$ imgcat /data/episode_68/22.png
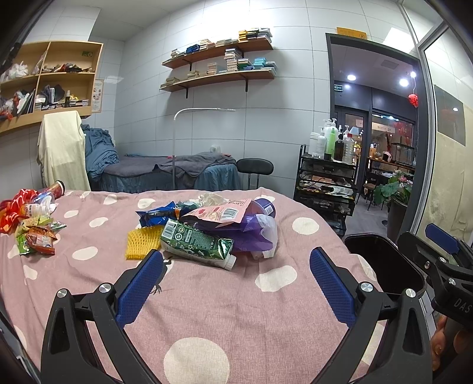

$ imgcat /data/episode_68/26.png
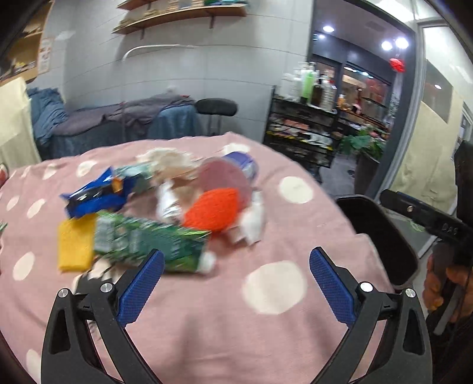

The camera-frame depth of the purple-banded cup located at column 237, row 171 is 23 cm.
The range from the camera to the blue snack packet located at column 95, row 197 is 18 cm.
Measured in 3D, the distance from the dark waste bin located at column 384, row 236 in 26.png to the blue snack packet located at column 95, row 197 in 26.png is 65 cm.
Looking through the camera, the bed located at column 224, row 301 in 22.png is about 20 cm away.
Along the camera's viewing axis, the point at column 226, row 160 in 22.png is 141 cm out.
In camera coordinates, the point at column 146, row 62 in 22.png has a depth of 177 cm.
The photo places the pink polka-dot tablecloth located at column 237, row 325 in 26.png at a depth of 13 cm.
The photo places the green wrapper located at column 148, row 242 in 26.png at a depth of 16 cm.
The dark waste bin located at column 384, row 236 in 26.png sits 38 cm from the camera.
